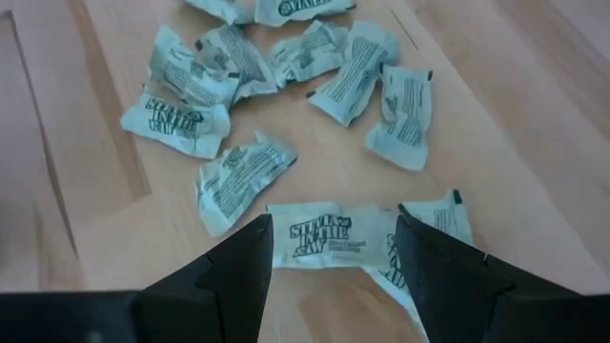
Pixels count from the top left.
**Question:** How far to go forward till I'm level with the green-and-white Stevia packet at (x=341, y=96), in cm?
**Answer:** 6.6cm.

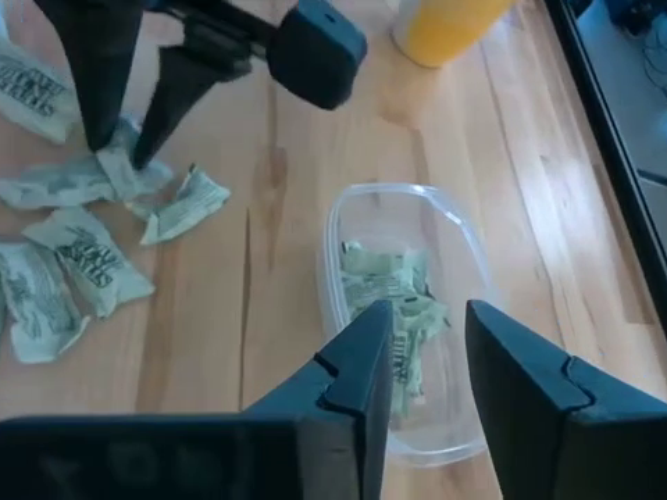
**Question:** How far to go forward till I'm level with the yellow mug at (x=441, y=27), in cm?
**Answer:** 29.8cm.

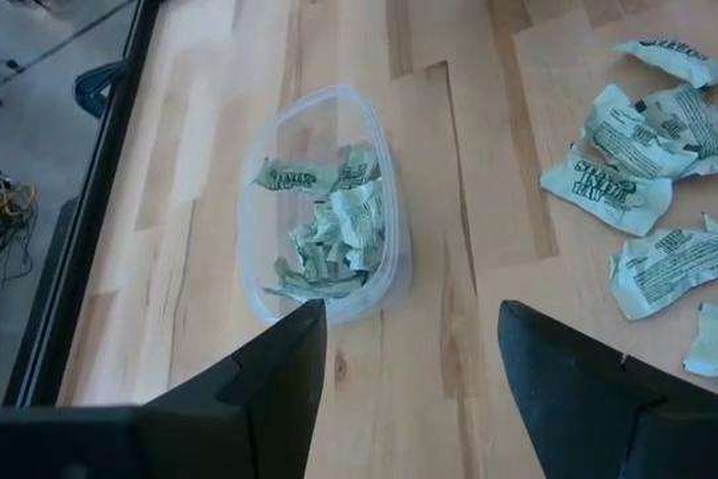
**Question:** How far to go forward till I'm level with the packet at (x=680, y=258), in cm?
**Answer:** 7.2cm.

